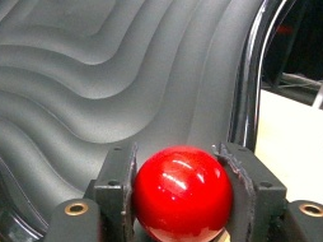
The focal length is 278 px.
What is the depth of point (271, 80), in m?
1.68
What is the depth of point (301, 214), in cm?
6.6
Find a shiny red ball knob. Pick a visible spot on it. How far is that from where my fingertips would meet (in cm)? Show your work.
Where the fingertips would meet: at (171, 168), depth ≈ 11.2 cm
Shiny red ball knob: at (182, 196), depth ≈ 8.0 cm
Ahead = object depth − fingertip depth = 8.0 − 11.2 = -3.2 cm
Right of the fingertips ≈ 0.1 cm
Down from the fingertips ≈ 0.6 cm
Total distance = √(ahead² + right² + down²) = √((-3.2)² + 0.1² + 0.6²) = 3.3 cm
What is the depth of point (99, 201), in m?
0.07
